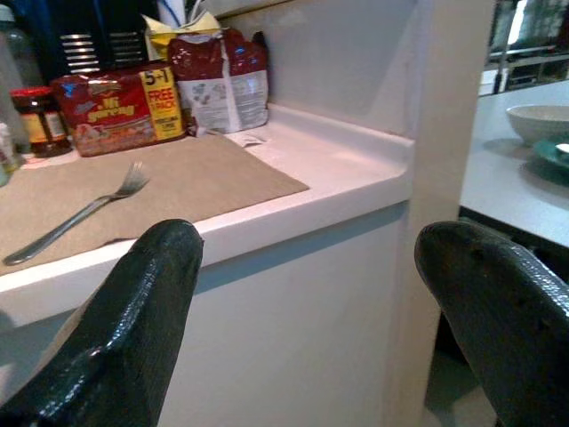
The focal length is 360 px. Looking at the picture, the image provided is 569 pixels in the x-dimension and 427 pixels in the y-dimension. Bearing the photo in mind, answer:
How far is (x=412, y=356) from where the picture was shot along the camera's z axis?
587 mm

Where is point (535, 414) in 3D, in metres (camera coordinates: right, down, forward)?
(0.045, 0.037, 0.064)

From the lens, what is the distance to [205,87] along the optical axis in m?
0.606

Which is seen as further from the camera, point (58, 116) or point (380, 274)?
point (58, 116)

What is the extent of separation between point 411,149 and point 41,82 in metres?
0.639

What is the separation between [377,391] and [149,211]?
472 mm

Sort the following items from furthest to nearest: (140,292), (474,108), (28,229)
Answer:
(474,108) → (28,229) → (140,292)

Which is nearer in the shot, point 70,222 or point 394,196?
point 70,222

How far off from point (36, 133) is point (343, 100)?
49.8 cm

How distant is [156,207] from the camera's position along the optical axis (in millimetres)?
376

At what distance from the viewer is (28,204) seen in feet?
1.367

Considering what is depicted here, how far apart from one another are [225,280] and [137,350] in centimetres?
30.4

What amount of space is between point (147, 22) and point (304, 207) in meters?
0.572

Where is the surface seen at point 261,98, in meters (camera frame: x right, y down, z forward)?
(-0.041, -0.204, 0.657)

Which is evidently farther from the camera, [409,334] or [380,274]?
[409,334]

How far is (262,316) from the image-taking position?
403 mm

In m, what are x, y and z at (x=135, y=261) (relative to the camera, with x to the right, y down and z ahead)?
(-0.030, 0.011, 0.073)

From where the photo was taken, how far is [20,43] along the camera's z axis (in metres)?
0.597

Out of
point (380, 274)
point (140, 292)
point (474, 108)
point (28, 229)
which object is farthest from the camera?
point (380, 274)

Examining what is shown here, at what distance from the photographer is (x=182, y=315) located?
0.087m

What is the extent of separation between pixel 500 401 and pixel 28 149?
73.5cm

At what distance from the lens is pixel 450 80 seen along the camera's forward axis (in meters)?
0.381

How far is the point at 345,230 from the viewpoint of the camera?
0.408m
